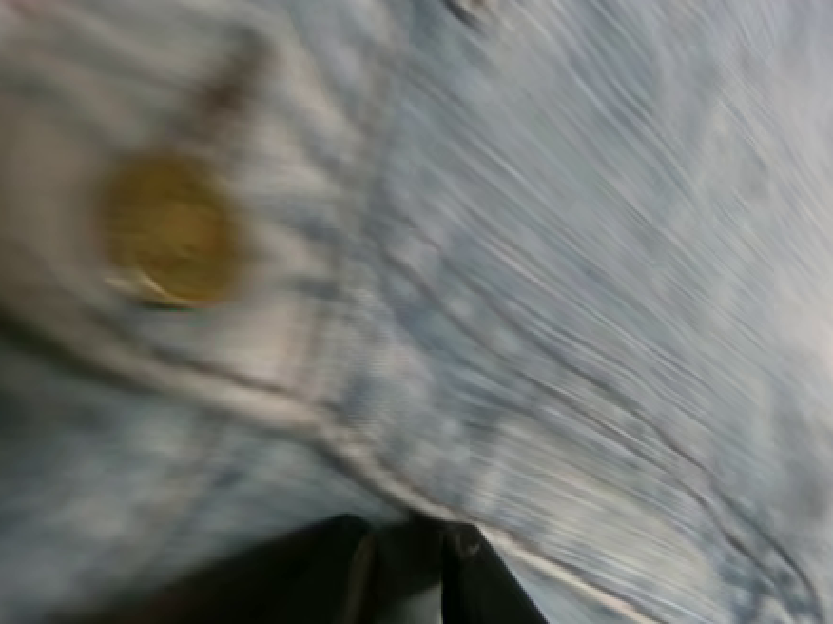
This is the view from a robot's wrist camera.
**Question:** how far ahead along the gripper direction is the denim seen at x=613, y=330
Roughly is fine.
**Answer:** 5cm from the fingertips.

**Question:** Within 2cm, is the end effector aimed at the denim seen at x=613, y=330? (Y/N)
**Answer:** N

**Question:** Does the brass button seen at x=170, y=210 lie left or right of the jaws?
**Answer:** Left, judging by the image.

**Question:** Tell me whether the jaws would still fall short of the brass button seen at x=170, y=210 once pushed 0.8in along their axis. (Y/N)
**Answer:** N

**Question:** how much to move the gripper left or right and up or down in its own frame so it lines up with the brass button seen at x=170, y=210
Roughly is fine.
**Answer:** You'd move 3cm left and 5cm up.

